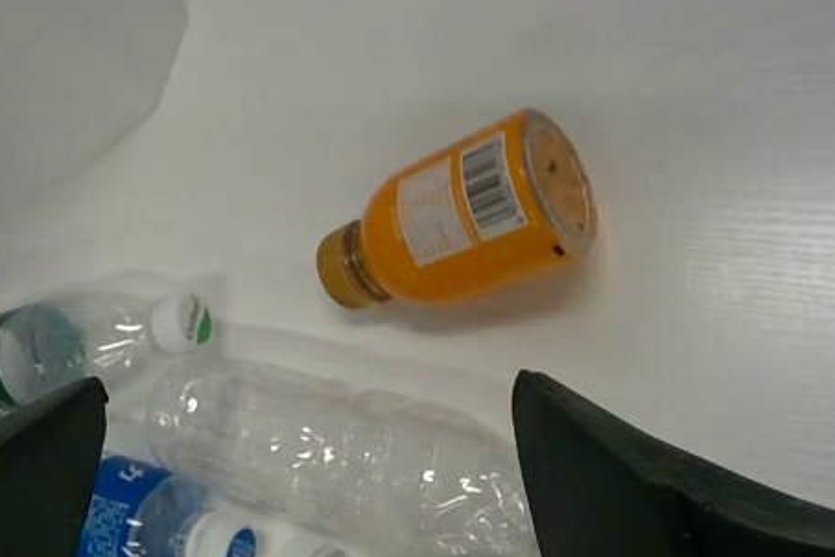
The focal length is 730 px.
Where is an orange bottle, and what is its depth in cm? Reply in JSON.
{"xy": [496, 209], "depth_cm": 26.7}
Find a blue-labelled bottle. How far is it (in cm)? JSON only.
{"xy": [155, 532], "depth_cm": 34.6}
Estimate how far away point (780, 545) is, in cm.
6.3
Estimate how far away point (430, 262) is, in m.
0.292
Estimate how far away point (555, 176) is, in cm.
27.2
